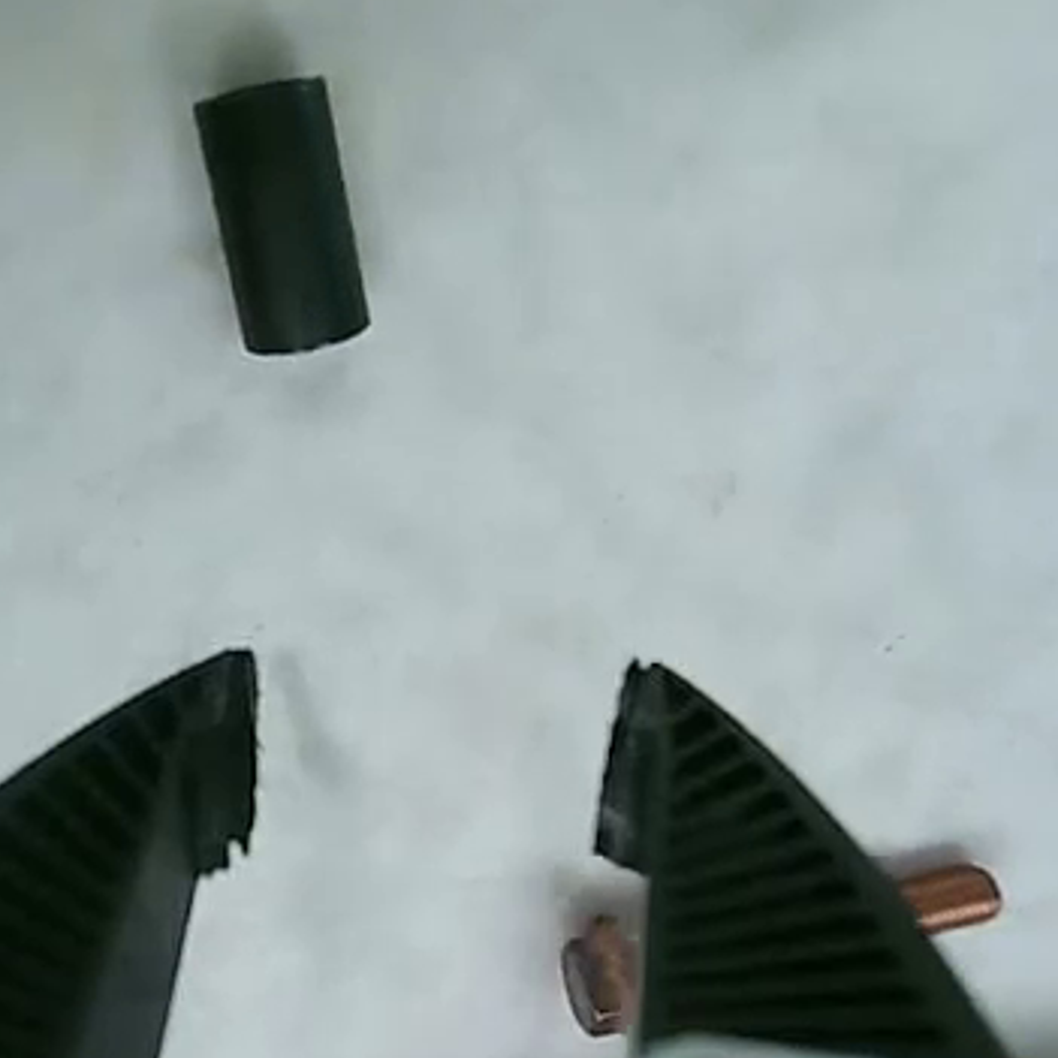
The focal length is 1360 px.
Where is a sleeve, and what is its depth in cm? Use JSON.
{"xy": [278, 212], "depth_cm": 17.4}
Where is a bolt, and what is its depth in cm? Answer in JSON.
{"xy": [944, 893], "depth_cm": 22.4}
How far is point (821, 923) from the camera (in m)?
0.09
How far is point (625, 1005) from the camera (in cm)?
21.4
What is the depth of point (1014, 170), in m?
0.20
